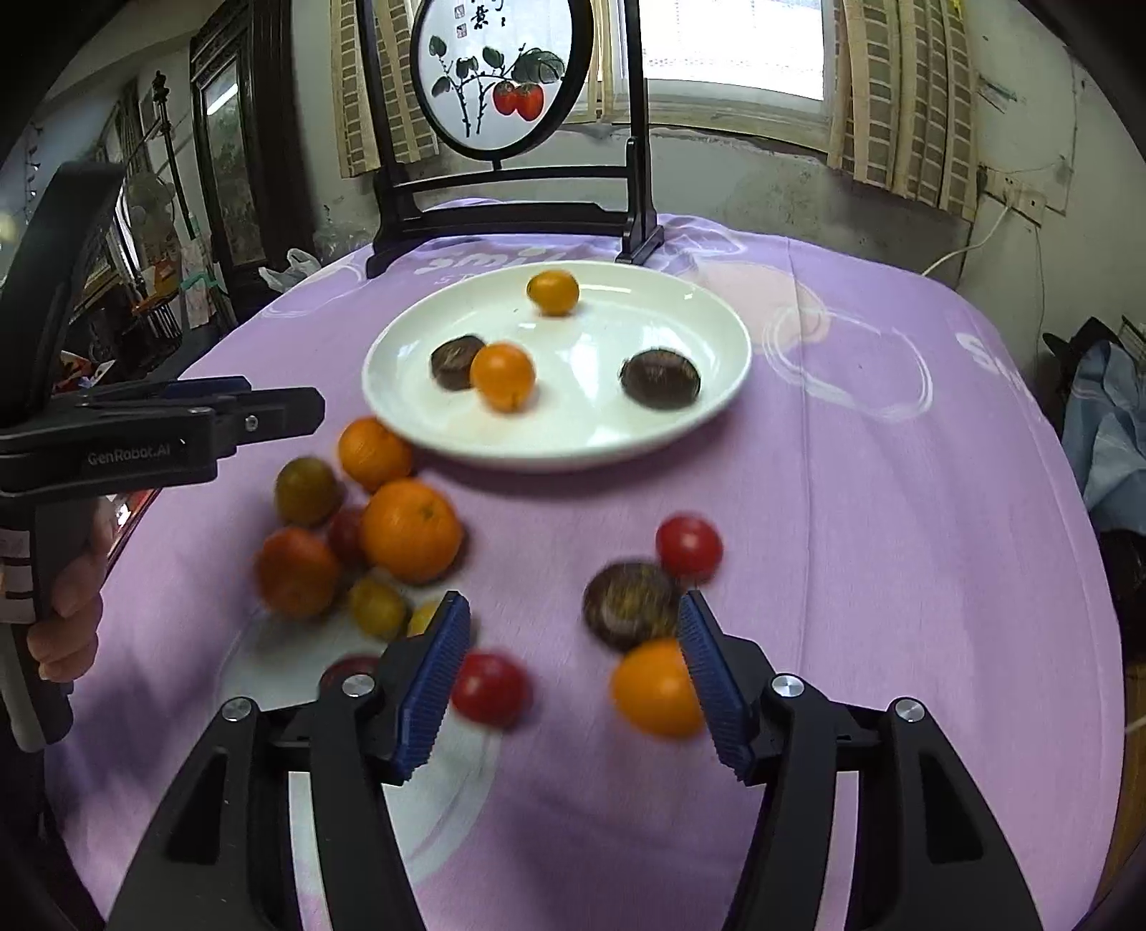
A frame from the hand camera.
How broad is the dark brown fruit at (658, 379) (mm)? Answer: 46 mm
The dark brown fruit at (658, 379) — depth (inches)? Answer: 9.4 in
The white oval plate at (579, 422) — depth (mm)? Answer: 250 mm
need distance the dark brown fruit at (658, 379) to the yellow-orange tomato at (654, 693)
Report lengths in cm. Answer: 16.8 cm
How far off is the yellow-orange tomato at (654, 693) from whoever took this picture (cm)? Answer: 13.0 cm
